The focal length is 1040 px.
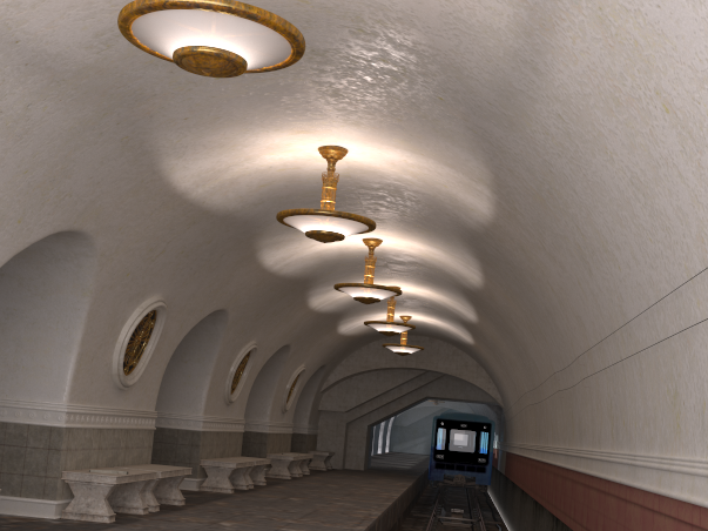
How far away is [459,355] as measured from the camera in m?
29.3

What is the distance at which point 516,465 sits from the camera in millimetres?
24130

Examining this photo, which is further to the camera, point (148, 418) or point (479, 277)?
point (479, 277)

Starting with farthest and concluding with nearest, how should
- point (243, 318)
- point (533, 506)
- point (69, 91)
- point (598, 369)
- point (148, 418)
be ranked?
point (533, 506) → point (243, 318) → point (148, 418) → point (598, 369) → point (69, 91)

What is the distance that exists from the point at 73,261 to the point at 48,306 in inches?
29.3

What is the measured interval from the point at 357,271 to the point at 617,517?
32.9 feet

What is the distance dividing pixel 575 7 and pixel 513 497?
72.2ft

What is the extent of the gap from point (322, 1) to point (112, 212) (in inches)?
156

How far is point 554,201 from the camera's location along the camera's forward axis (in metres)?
8.22

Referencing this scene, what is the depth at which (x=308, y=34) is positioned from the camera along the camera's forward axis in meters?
7.61

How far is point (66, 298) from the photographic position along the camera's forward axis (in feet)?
36.2

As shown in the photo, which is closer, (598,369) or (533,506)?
(598,369)

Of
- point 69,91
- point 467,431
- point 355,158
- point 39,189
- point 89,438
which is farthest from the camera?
point 467,431

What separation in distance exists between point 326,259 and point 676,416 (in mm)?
10485

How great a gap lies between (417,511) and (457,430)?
590cm

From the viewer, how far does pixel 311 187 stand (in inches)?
479

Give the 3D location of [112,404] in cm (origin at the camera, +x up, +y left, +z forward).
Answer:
(-169, 293, 1259)

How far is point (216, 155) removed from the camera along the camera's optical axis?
10303mm

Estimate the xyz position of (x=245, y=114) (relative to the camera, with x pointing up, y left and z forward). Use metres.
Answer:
(1.34, 0.96, 9.41)

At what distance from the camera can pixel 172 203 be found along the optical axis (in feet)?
36.0

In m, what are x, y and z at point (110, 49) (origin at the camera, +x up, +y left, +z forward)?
(1.51, 1.71, 7.49)

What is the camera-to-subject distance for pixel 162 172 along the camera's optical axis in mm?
10078

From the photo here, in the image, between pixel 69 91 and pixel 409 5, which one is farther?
pixel 69 91
